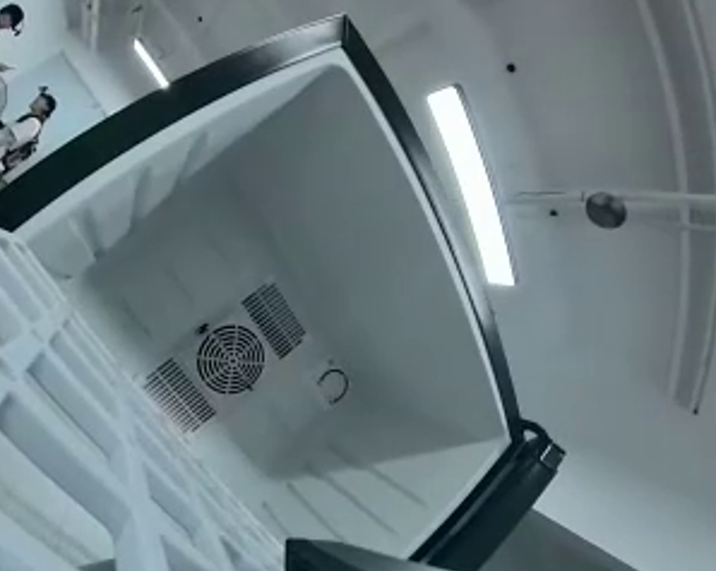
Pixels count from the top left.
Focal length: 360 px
### Tell me which of the surface at [421, 154] and the surface at [46, 65] sits nearer to the lens.
the surface at [421, 154]

### Tell me which of the surface at [90, 286] and the surface at [25, 97] sits nearer to the lens.
the surface at [90, 286]

### Tell me which of the surface at [529, 128] and the surface at [289, 92] sits nearer to the lens.
the surface at [289, 92]

### I want to know how far the surface at [445, 565] is from the camera.
26.4 centimeters

